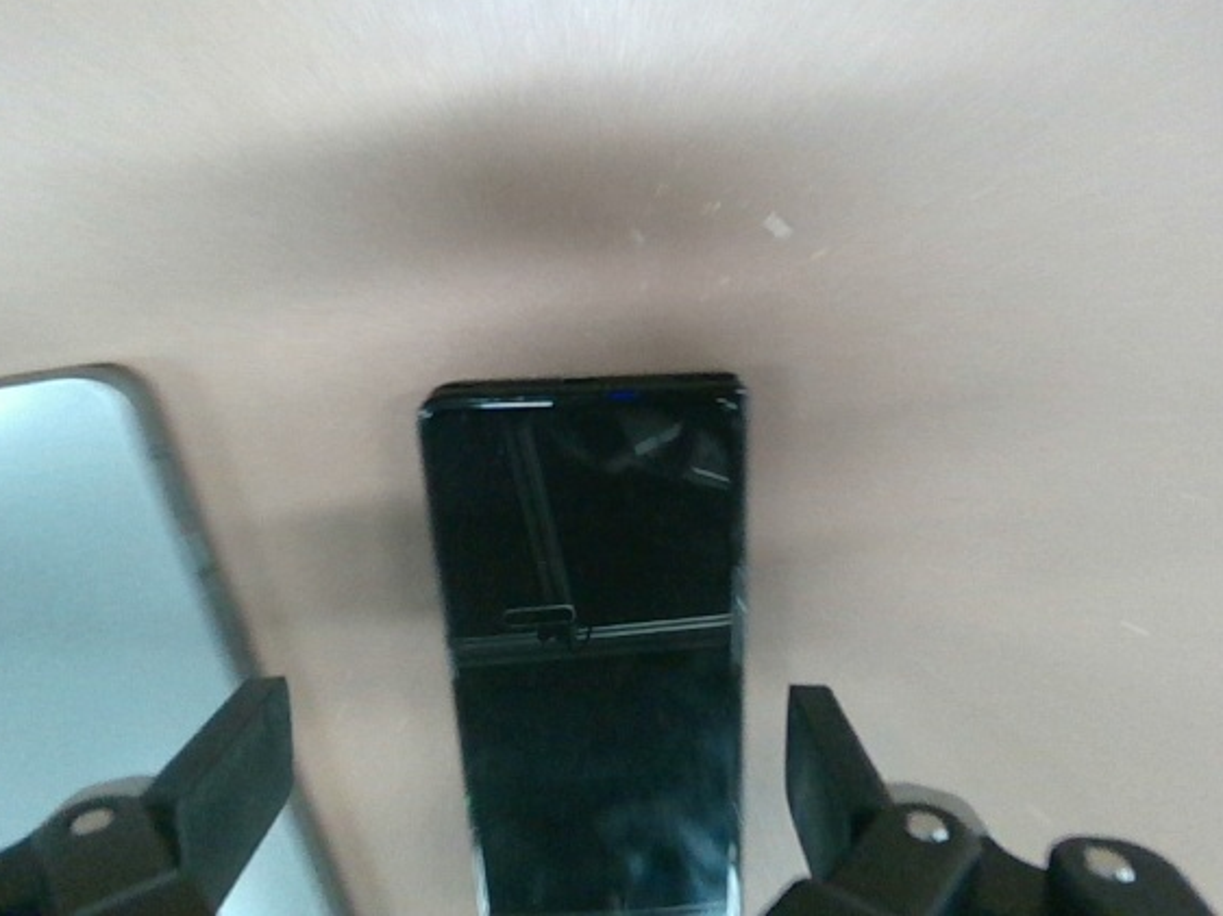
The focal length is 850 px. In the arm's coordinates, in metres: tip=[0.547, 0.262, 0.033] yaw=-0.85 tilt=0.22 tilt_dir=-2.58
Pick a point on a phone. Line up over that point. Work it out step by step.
Phone: at (588, 636)
Going straight down, the gripper lands at: (560, 612)
Error right in the picture ≈ 0.006 m
Error up in the picture ≈ -0.007 m
Picture right, in the arm's axes = (cos(yaw), sin(yaw)) = (cos(-0.85), sin(-0.85)) = (0.660, -0.751)
Picture up, in the arm's axes = (-sin(yaw), cos(yaw)) = (0.751, 0.660)
Move = error right * picture right + error up * picture up = 0.006 * (0.660, -0.751) + (-0.007) * (0.751, 0.660) = (-0.001, -0.009) m
New position = tip + move = (0.547, 0.262) + (-0.001, -0.009) = (0.546, 0.253) m
Distance to move = sqrt((-0.001)^2 + (-0.009)^2) = 0.009 m
Lined up before moving (within 0.02 m)? 0.009 < 0.02, so yes
